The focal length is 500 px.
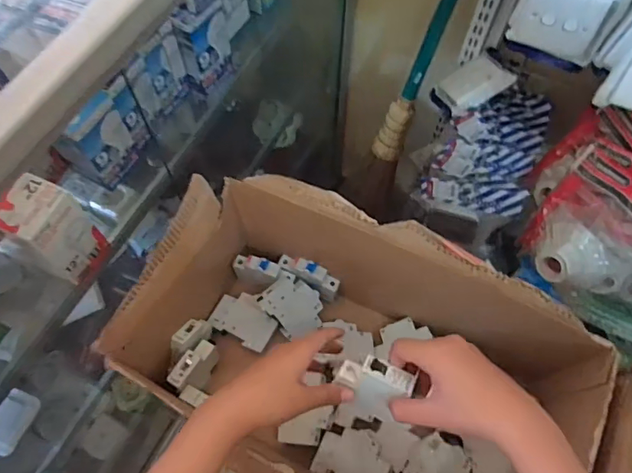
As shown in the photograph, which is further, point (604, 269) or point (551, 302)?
point (604, 269)

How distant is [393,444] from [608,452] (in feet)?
0.77

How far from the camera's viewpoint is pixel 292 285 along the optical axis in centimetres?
63.8

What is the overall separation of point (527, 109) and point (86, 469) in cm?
96.6

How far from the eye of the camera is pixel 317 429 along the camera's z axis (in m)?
0.60

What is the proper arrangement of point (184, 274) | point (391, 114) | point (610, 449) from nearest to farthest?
point (610, 449) → point (184, 274) → point (391, 114)

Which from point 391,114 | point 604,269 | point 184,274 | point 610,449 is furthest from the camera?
point 391,114

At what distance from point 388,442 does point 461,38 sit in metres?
0.64

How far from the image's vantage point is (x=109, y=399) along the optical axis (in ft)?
2.97

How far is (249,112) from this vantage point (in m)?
1.14

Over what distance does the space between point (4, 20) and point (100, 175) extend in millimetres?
178

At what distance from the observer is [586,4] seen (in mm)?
569

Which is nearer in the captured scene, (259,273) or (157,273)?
(157,273)

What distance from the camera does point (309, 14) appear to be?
0.92 metres

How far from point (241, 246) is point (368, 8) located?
1.892ft

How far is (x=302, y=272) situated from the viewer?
0.65m

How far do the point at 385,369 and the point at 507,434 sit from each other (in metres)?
0.10

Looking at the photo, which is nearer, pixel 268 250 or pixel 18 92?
pixel 18 92

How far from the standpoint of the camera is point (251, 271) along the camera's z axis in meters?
0.66

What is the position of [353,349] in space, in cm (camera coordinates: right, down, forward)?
(4.9, 14.8, 64.7)

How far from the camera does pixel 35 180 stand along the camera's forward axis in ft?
1.58

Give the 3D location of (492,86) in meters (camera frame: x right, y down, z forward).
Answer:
(0.276, -0.233, 0.779)

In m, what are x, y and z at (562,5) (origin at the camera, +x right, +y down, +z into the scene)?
(0.289, -0.270, 0.585)
